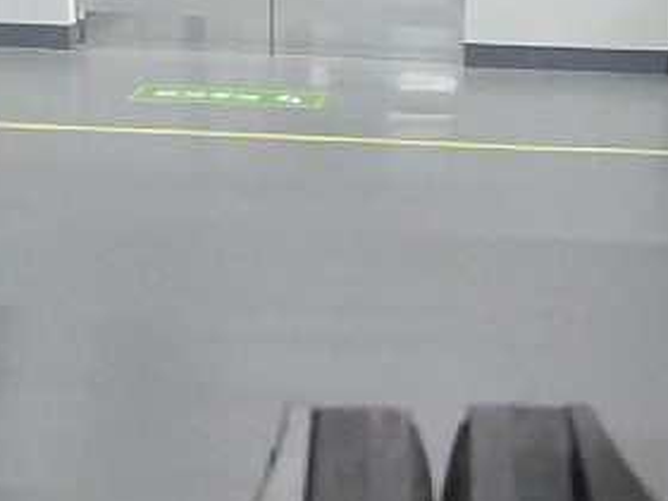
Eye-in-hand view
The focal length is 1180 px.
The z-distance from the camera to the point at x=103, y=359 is 240 cm.
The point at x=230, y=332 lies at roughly 251 cm from the camera.
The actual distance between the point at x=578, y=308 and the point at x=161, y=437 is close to 102 cm.
